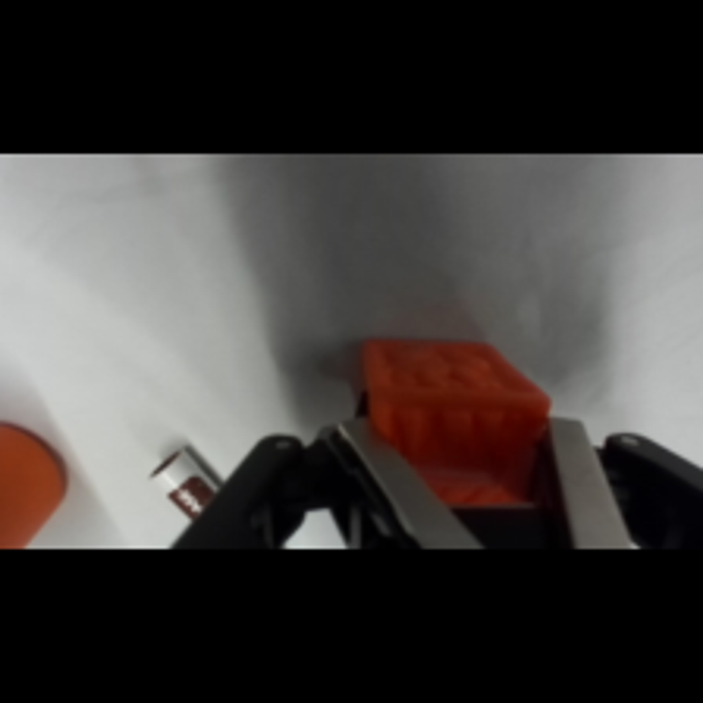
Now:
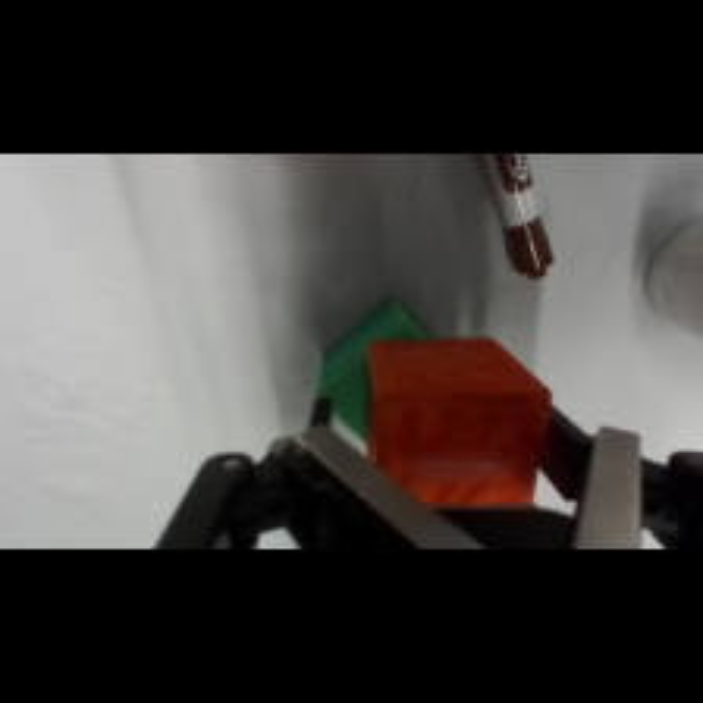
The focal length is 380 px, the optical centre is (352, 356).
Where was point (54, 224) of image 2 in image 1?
out of view
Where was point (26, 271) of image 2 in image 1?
out of view
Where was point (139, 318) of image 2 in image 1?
out of view
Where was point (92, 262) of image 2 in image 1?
out of view
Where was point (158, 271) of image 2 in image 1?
out of view
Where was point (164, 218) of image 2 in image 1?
out of view
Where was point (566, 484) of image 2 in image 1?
on the gripper
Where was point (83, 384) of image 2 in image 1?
out of view
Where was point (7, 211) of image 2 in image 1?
out of view
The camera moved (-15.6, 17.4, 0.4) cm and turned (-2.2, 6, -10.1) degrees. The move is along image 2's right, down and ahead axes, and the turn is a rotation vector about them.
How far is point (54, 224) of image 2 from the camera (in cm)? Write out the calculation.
In image 1: out of view, so can't triangulate
Depth ≈ 19.6 cm
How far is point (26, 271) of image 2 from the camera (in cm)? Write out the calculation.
In image 1: out of view, so can't triangulate
Depth ≈ 20.3 cm
